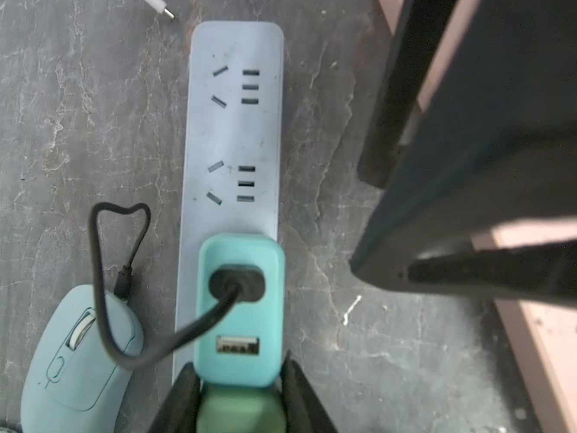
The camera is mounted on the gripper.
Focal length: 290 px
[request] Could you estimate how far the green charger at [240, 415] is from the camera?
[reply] approximately 0.070 m
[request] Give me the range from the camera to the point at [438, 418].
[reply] approximately 0.140 m
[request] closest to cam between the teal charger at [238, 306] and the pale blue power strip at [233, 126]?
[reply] the teal charger
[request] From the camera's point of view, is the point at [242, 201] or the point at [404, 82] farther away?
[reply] the point at [242, 201]
